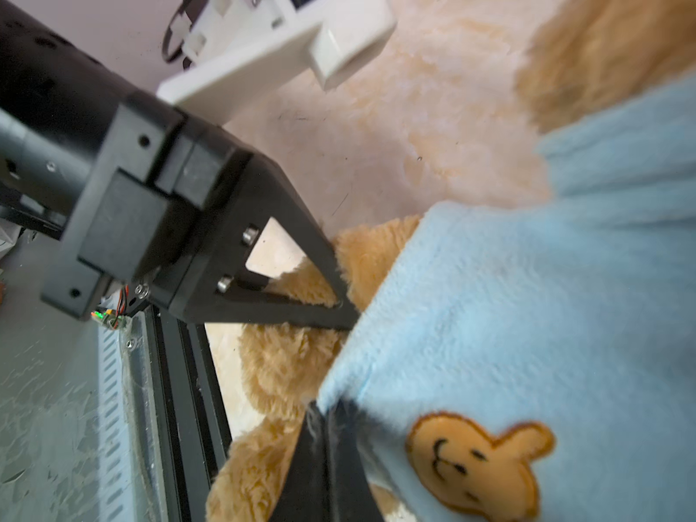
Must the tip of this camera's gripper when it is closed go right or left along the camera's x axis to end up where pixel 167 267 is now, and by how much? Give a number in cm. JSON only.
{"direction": "left", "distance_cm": 5.8}

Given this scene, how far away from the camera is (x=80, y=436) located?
0.263m

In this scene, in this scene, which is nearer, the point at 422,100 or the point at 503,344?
the point at 503,344

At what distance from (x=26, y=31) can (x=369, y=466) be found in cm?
18.1

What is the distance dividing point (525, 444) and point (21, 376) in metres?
0.533

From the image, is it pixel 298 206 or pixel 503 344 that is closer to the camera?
pixel 503 344

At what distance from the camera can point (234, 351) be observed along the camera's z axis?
0.237 meters

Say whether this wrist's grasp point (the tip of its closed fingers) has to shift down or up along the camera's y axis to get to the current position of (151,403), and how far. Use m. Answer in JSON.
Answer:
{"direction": "down", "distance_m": 0.069}

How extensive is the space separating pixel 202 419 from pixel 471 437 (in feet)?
0.714

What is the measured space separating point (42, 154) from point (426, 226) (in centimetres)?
13.0

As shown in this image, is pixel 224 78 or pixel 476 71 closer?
pixel 224 78

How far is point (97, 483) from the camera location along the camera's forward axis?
238 mm

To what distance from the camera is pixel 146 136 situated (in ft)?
0.232

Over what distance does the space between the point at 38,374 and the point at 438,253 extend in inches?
18.85

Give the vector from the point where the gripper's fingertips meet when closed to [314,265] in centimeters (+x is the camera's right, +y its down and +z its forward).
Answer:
(-0.6, -4.5, 3.6)

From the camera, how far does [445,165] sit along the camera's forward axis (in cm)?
22.3

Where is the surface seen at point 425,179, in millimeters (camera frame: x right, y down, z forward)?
(58, -59, 225)

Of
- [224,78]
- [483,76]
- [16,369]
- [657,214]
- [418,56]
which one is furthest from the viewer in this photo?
[16,369]

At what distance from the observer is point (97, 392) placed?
275mm

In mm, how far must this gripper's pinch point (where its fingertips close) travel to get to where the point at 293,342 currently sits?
36

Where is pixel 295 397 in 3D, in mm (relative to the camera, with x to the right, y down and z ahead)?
(-22, 53, 123)

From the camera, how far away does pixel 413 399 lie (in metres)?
0.089

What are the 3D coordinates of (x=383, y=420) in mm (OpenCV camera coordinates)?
(10, 44, 90)

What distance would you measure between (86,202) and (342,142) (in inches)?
9.02

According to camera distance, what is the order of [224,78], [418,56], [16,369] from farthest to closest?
[16,369]
[418,56]
[224,78]

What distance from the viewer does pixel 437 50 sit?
0.267 meters

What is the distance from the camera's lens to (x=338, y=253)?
125 mm
